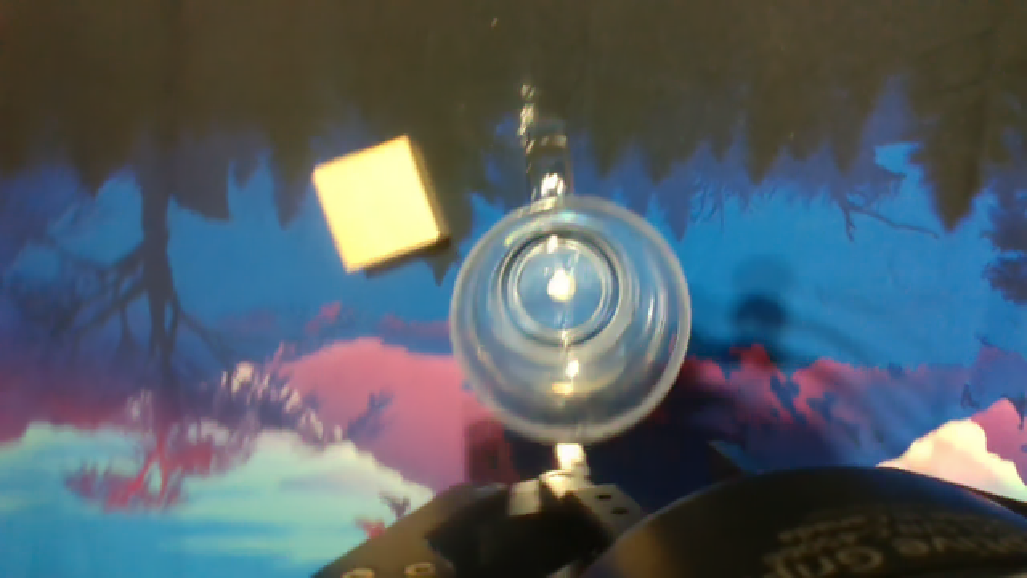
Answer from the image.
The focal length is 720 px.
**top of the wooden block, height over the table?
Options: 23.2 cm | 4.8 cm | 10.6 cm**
4.8 cm

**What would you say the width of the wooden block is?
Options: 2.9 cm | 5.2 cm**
5.2 cm

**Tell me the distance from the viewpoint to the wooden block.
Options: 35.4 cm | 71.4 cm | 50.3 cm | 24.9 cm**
35.4 cm

